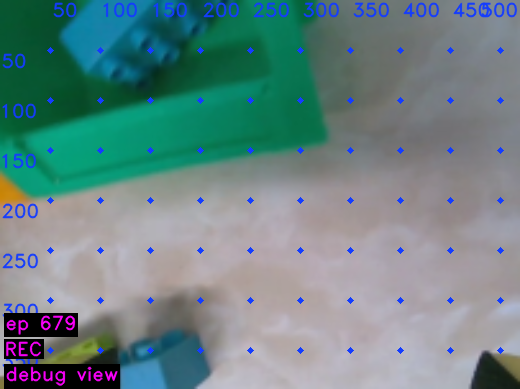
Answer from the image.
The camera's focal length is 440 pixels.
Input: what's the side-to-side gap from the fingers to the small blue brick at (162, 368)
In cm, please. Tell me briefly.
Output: Roughly 4.8 centimeters left for the small blue brick at (162, 368).
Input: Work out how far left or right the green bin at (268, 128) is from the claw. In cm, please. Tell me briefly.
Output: Around 0.8 centimeters left.
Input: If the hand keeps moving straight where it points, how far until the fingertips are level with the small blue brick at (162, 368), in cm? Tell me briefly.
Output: About 5.2 centimeters along the axis.
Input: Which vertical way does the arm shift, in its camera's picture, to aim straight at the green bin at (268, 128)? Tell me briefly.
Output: Move the hand up.
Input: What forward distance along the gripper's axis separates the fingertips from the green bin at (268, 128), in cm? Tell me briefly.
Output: That'd be 7.3 centimeters.
